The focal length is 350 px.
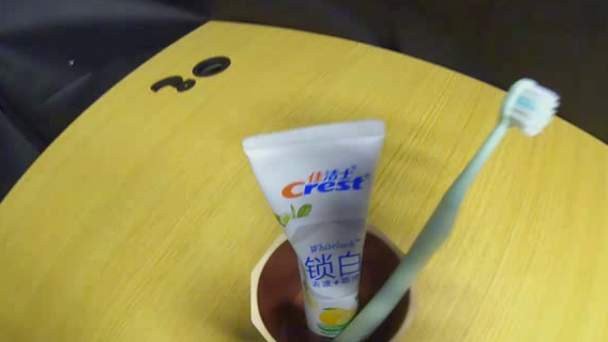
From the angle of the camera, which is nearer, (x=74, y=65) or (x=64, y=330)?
(x=64, y=330)

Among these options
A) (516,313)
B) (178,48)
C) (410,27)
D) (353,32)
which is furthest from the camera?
(178,48)

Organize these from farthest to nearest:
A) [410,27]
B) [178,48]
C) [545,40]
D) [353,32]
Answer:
1. [178,48]
2. [353,32]
3. [410,27]
4. [545,40]

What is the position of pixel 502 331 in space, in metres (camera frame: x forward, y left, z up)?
(0.199, -0.152, -0.128)

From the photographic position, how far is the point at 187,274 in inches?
10.19

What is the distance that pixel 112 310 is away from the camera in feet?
0.793

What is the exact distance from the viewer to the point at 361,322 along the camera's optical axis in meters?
0.143

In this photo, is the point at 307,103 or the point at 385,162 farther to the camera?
the point at 307,103

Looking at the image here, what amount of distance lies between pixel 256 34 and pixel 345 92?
0.747 ft

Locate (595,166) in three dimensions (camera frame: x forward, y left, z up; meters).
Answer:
(0.295, -0.335, 0.032)

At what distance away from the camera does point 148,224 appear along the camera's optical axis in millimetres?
296

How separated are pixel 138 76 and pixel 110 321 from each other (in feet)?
1.360

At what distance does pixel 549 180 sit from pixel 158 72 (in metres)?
0.536

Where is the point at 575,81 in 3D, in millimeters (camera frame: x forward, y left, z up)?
(278, -288, 133)

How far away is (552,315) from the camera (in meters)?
0.200

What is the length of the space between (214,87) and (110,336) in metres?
0.346

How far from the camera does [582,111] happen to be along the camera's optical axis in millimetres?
307

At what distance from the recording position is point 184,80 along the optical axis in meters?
0.449

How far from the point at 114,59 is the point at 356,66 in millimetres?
503

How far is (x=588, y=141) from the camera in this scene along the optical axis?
320mm

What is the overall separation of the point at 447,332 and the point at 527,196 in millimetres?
169

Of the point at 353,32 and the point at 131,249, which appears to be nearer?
the point at 131,249

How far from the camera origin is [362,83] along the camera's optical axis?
0.400 m
